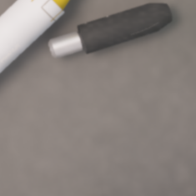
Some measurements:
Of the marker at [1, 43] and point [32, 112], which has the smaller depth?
The marker at [1, 43]

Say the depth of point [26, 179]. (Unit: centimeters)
24.2 cm

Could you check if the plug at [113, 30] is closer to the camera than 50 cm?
Yes

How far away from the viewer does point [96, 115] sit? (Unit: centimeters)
23.7 cm

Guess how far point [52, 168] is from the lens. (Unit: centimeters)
24.3 cm

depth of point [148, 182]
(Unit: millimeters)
258 mm

